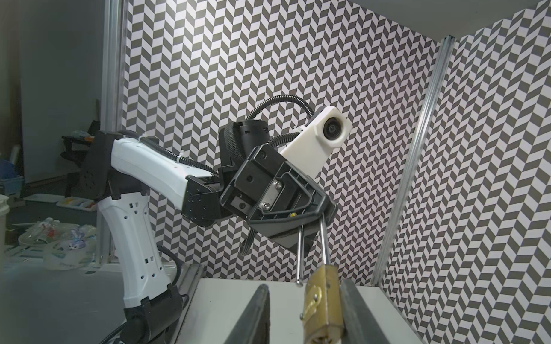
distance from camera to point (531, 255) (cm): 36
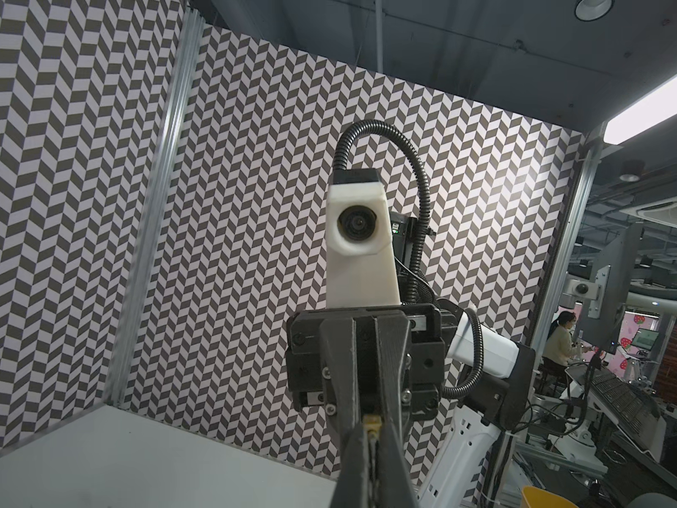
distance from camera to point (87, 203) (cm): 65
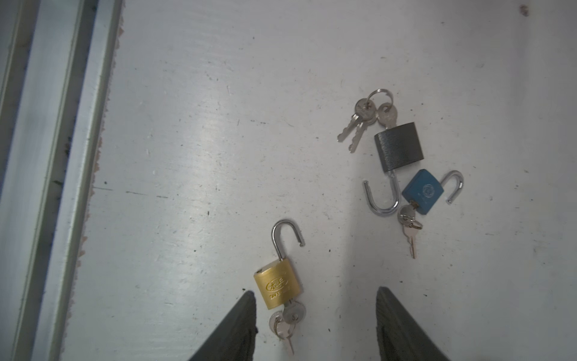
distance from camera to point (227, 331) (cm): 6
